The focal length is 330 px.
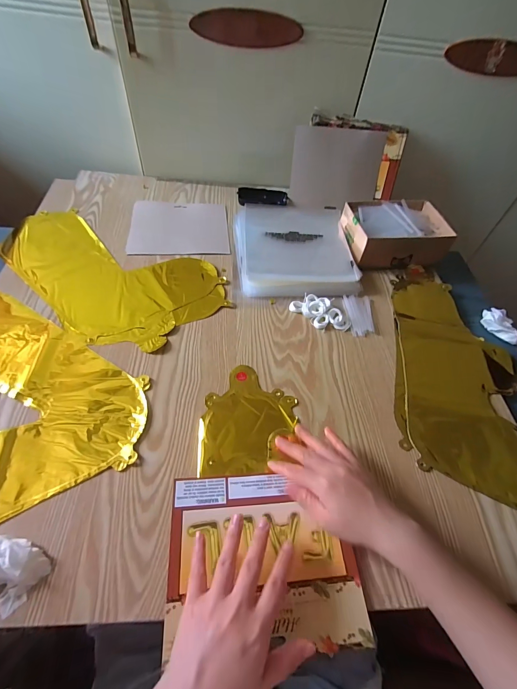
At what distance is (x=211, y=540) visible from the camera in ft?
1.141

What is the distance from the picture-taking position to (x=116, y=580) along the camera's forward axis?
0.325 metres

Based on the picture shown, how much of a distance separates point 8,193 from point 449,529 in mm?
1296

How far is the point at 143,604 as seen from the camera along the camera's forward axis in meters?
0.316

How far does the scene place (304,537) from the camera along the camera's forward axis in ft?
1.162

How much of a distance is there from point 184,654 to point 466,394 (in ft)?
1.543

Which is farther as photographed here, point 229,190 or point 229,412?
point 229,190

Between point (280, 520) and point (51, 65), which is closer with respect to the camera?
point (280, 520)

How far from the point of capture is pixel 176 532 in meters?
0.348

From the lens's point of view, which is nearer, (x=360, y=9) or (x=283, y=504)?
(x=283, y=504)

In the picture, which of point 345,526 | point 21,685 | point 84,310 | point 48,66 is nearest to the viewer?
point 345,526

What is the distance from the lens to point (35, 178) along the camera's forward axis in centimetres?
100.8

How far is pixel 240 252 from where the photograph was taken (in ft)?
2.023

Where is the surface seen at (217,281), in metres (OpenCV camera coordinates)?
(-0.074, -0.114, 0.586)

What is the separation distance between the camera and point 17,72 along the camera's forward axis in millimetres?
879

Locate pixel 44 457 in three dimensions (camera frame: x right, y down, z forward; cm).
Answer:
(-25.8, 13.6, 39.1)

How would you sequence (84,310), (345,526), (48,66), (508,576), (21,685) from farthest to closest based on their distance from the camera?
(48,66) → (21,685) → (84,310) → (508,576) → (345,526)

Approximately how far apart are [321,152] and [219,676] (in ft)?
2.691

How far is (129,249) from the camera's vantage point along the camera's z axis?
2.043ft

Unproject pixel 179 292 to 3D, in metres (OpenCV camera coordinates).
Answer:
(-0.137, -0.091, 0.564)

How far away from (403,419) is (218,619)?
327mm

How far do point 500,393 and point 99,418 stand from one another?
0.586m

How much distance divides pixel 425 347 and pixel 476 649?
0.366 metres
